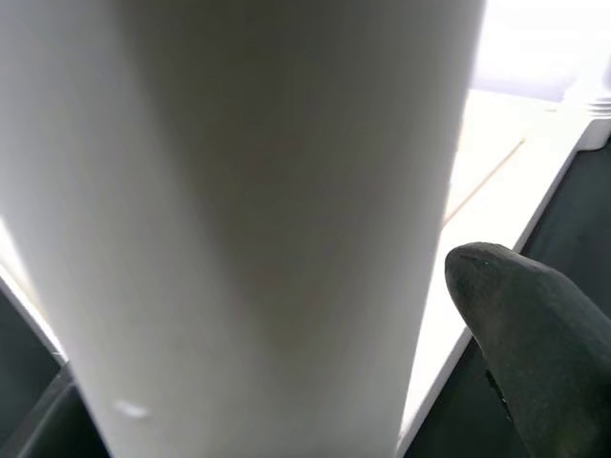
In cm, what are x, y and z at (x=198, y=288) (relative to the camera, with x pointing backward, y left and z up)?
(-5.4, 1.5, -0.9)

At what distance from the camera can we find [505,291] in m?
0.079

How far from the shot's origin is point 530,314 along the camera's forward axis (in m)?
0.073

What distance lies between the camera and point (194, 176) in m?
0.049

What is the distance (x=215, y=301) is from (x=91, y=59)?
0.114 feet

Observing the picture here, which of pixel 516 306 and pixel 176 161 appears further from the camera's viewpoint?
pixel 516 306

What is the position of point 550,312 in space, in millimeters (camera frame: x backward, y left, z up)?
(-65, -42, -15)

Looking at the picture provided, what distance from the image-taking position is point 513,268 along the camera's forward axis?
0.245 ft

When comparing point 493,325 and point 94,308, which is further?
point 493,325

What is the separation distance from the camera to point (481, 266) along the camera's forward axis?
72 millimetres

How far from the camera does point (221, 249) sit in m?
0.053

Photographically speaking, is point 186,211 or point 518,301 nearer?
point 186,211

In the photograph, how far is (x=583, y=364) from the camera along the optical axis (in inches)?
2.18

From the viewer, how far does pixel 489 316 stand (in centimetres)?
8.5

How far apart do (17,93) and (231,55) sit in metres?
0.047

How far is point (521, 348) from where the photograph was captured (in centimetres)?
7.3

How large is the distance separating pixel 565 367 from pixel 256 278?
0.164 feet

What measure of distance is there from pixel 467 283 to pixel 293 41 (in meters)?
0.057

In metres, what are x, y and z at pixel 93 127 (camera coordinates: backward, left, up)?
(-0.065, 0.036, 0.016)

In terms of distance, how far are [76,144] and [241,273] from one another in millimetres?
39
